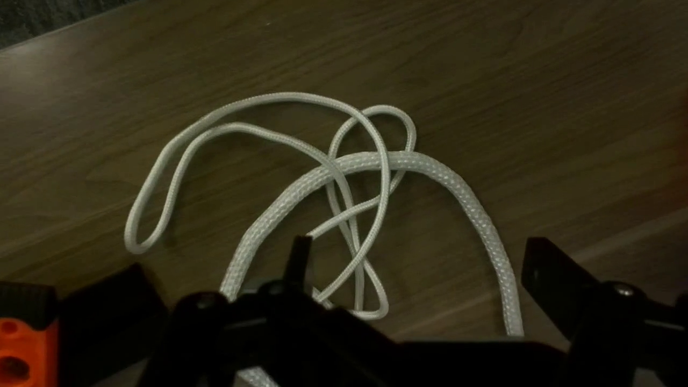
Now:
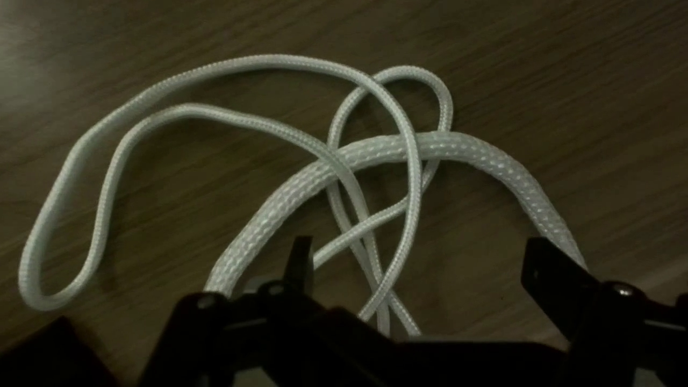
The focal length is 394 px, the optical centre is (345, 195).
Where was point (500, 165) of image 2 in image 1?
[445, 177]
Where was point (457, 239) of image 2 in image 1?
[415, 227]
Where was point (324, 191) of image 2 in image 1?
[324, 187]
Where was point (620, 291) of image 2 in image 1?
on the gripper
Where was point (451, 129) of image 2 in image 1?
[414, 149]
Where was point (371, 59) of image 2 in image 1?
[361, 98]
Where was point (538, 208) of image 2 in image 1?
[472, 209]
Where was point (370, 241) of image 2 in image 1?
[353, 223]
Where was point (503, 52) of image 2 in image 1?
[454, 99]
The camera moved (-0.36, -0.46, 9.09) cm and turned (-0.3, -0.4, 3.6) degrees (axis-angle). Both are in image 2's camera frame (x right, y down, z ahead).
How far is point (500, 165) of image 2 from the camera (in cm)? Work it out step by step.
In image 1: (445, 177)
Lens distortion: small
With the camera's turn undone = (445, 177) rotated by (0.3, 0.4, -3.6) degrees = (447, 169)
Disparity in x = 447 − 500 = -53 px
Pixels from centre = 447 − 345 = 102 px
Depth = (focal length × move right − pixels from centre × move ahead) ÷ disparity = (394 × (-0.36) − 102 × 9.09) ÷ (-53) = (-141.84 − 927.18) ÷ (-53) = -1069.02 ÷ (-53) = 20.2 cm
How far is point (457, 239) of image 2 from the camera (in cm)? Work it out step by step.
In image 1: (415, 227)
Lens distortion: small
With the camera's turn undone = (415, 227) rotated by (0.3, 0.4, -3.6) degrees = (420, 220)
Disparity in x = 420 − 457 = -37 px
Pixels from centre = 420 − 345 = 75 px
Depth = (focal length × move right − pixels from centre × move ahead) ÷ disparity = (394 × (-0.36) − 75 × 9.09) ÷ (-37) = (-141.84 − 681.75) ÷ (-37) = -823.59 ÷ (-37) = 22.3 cm
